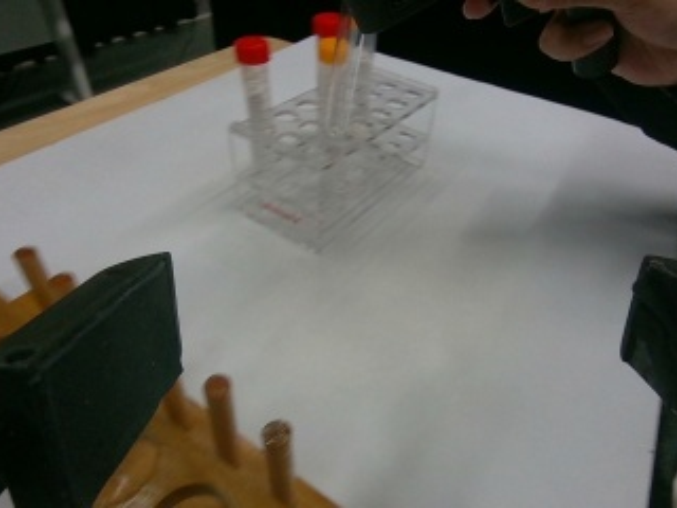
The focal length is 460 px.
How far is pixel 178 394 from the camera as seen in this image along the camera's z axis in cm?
20.5

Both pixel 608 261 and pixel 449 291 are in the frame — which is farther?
pixel 608 261

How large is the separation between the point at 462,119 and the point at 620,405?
33.8cm

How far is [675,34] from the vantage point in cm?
19.6

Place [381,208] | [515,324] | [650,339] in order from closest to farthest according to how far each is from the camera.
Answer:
[650,339] → [515,324] → [381,208]

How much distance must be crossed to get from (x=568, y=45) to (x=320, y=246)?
0.191 metres

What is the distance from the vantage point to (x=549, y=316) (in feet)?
0.962

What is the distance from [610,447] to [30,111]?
2.038 metres

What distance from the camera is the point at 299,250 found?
1.082 ft

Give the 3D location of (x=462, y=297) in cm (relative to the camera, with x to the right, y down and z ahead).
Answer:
(8.3, 2.9, 30.3)

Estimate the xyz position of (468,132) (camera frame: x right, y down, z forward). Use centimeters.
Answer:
(13.6, -12.7, 47.3)

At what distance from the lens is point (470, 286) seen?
1.019 ft

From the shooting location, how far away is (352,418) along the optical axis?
23.7 centimetres

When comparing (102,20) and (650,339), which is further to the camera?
(102,20)

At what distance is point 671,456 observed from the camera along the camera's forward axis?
0.225m

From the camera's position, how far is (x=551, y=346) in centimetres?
27.6

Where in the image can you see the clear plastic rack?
(333, 174)

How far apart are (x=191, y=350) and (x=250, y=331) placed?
0.035 meters
